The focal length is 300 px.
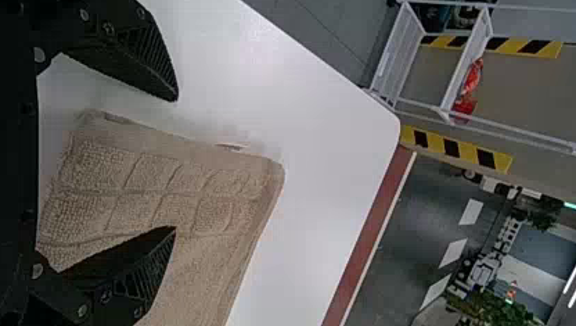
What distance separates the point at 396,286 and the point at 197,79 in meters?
4.586

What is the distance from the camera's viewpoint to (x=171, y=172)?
0.189 metres

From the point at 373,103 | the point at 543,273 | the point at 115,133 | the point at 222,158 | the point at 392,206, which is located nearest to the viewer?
the point at 115,133

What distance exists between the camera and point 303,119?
283 mm

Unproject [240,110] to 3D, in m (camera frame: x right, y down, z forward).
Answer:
(-0.036, -0.040, 0.229)

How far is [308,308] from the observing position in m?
0.424

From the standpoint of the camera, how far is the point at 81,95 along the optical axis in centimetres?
15.6

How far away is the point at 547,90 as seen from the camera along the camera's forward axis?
151.3 cm

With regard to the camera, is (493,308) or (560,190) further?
(493,308)

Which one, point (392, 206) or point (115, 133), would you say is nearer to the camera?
point (115, 133)

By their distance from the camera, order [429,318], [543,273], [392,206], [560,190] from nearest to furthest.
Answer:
[560,190]
[392,206]
[429,318]
[543,273]

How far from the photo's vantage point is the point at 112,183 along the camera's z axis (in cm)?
16.2

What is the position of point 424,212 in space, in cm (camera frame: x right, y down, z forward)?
(176.2, 64.3, 385.3)

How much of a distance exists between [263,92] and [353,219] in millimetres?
258

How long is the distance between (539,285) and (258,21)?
14.369 meters

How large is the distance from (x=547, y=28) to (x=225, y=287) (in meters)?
2.088

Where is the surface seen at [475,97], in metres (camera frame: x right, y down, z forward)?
(1.082, -0.376, 1.710)

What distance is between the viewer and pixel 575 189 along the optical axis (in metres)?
1.409

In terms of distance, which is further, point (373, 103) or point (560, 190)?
point (560, 190)

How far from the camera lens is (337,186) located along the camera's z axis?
14.33 inches

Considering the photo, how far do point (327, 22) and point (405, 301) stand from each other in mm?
4728

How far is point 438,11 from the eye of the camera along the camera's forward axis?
191.5 cm

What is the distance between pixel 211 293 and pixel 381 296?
13.263 feet
